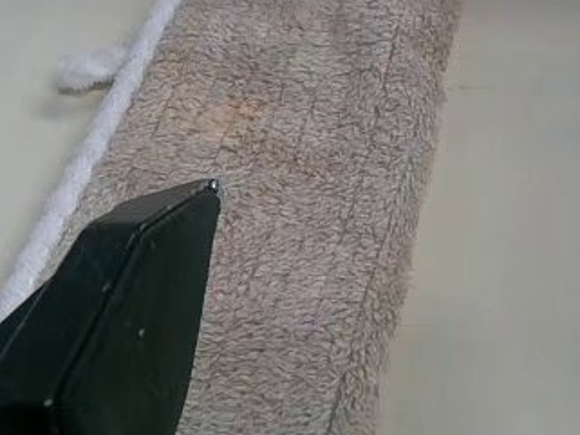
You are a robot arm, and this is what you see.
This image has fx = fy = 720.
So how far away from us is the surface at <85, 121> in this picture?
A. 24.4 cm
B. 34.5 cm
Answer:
A.
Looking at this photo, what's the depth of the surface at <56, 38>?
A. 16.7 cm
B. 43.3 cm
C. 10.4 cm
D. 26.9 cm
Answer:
D.
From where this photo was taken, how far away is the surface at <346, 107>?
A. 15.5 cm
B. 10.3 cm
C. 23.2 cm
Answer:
C.
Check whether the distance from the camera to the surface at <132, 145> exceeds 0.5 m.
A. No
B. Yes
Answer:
A.
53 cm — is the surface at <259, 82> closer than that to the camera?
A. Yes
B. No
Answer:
A.
